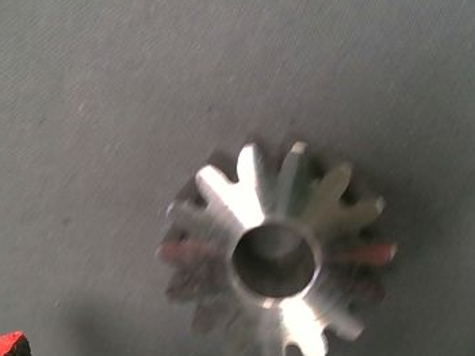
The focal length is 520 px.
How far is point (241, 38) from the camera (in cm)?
10.7
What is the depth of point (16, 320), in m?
0.128
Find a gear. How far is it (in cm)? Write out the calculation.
Pixel: (274, 259)
Edge pixels: (170, 204), (367, 294)
Span in the image = sqrt((367 - 170)**2 + (294 - 204)**2) = 217 px
Real span ~ 4.1 cm
Depth = focal length * real span / span in the image = 520 * 4.1 / 217 = 9.8 cm
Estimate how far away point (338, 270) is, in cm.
9.3
